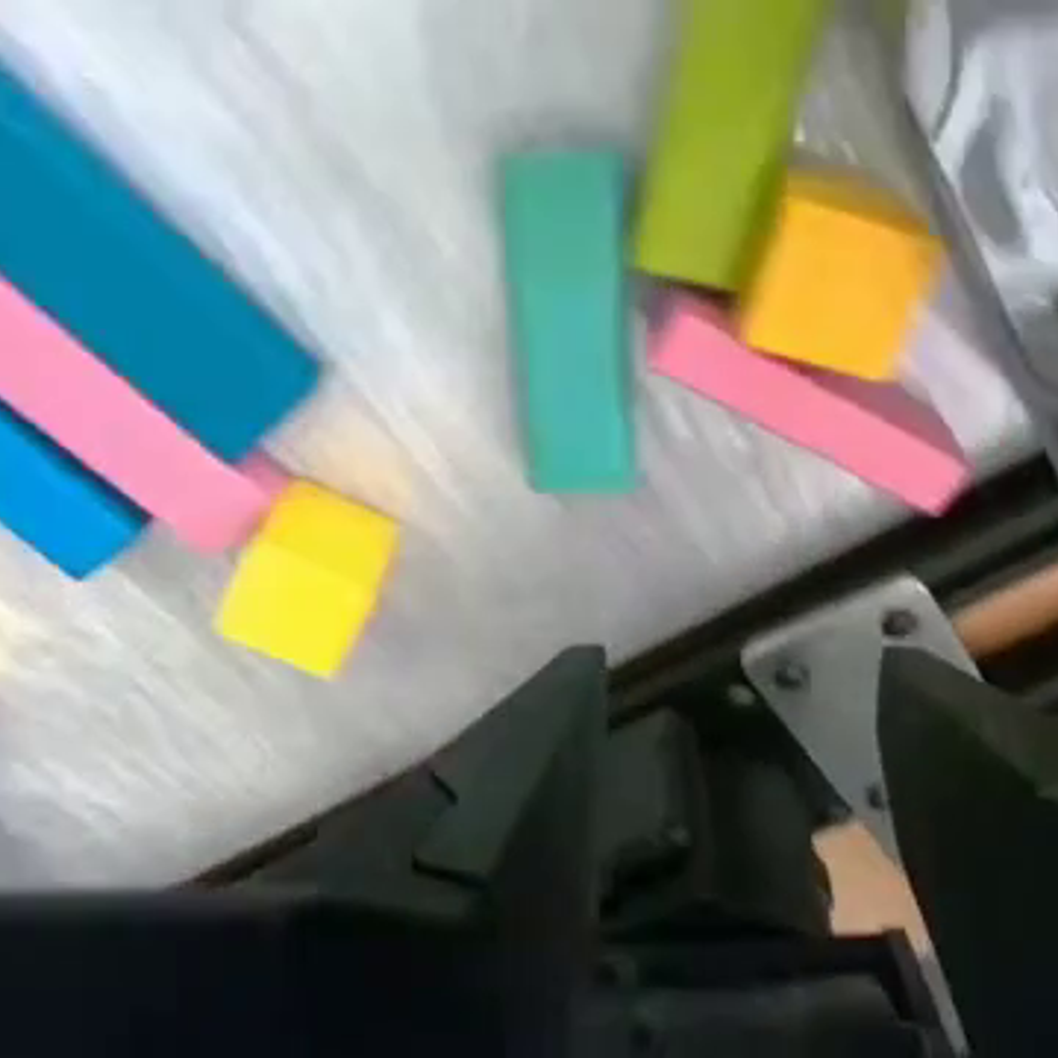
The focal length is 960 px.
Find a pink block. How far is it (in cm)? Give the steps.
Location: (853, 421)
Edges: (667, 320), (966, 478)
Size in pixels = √((966 - 667)² + (478 - 320)²) = 338 px
Real size ≈ 7.7 cm
Distance = focal length × real size / size in pixels = 960 × 7.7 / 338 = 21.9 cm
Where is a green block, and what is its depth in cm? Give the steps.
Location: (727, 116)
Edges: (663, 122), (790, 149)
Size in pixels = √((790 - 663)² + (149 - 122)²) = 130 px
Real size ≈ 2.5 cm
Distance = focal length × real size / size in pixels = 960 × 2.5 / 130 = 18.5 cm
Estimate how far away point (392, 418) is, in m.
0.232
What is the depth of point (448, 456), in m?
0.238
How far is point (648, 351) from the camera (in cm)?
22.1
